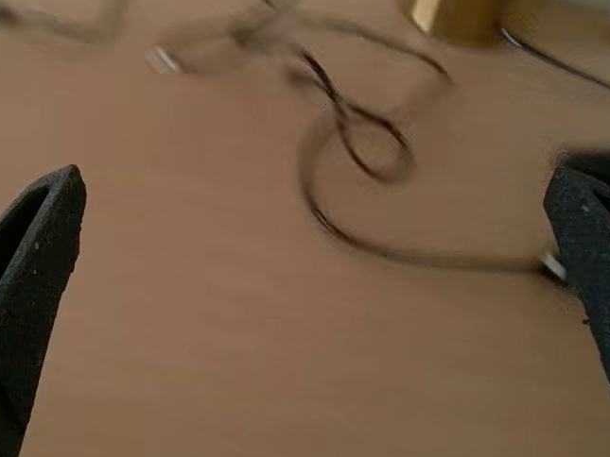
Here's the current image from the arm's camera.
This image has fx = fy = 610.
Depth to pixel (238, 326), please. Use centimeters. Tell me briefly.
Roughly 31.7 cm.
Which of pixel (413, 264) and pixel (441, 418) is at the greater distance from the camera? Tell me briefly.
It's pixel (413, 264).
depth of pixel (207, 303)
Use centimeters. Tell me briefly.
32.2 cm from the camera.
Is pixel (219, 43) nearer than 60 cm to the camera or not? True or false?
True.
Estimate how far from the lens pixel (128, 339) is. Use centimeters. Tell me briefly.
It's 30.1 cm away.
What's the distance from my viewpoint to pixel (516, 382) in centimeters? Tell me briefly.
Estimated at 32.6 cm.
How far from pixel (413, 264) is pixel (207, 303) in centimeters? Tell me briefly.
Estimated: 12.4 cm.
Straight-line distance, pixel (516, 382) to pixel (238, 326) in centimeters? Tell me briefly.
Close to 14.7 cm.
